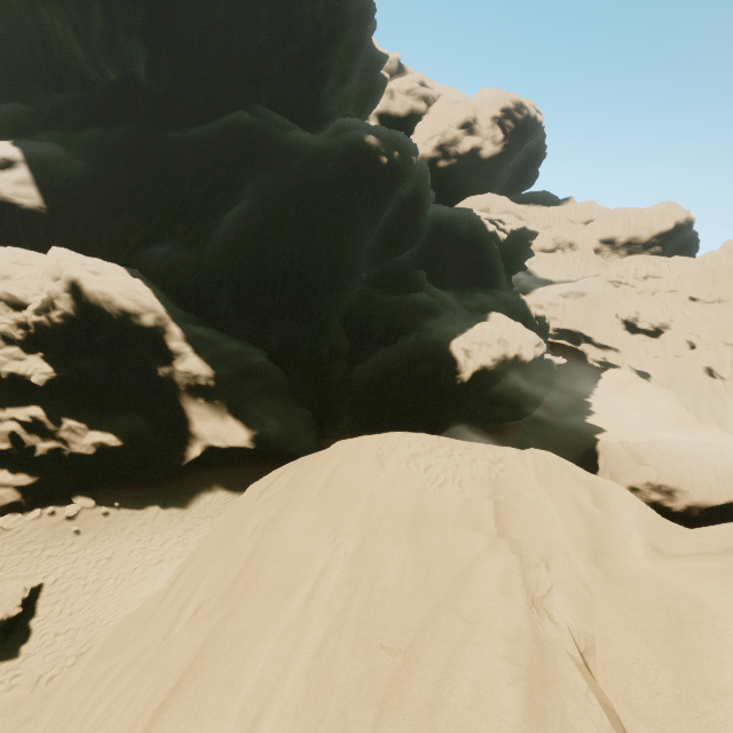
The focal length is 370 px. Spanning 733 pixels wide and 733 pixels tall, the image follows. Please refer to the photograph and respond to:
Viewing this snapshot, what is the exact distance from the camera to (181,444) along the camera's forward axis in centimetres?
2266

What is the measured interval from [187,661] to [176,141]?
41.8 metres

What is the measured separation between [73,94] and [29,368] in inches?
1264

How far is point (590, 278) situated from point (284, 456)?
212 ft

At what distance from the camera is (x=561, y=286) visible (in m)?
67.4

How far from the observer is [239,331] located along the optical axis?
101 ft

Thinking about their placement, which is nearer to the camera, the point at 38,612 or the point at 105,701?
the point at 105,701

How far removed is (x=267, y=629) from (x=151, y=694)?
1735 millimetres

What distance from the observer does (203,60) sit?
35.1 meters

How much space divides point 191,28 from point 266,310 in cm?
2825

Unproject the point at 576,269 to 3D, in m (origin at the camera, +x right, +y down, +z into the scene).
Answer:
(39.39, -18.14, 68.69)

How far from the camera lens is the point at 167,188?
3416 cm

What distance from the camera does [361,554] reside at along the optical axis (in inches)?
266

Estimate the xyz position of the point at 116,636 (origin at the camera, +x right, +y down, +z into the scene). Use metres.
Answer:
(-5.02, 5.41, 7.35)

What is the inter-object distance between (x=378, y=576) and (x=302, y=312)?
29035 millimetres

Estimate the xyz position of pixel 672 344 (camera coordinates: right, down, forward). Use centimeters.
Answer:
(4279, -312, 5119)

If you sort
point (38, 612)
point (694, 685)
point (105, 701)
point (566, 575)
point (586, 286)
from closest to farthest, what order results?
point (694, 685)
point (566, 575)
point (105, 701)
point (38, 612)
point (586, 286)

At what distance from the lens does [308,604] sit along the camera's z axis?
564 cm

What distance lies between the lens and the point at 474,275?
1874 inches

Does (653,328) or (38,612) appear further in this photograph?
(653,328)

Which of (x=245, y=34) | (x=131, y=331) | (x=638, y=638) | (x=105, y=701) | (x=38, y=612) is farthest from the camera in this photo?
(x=245, y=34)

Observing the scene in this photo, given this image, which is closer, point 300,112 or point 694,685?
point 694,685

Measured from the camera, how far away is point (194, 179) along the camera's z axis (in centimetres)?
3431
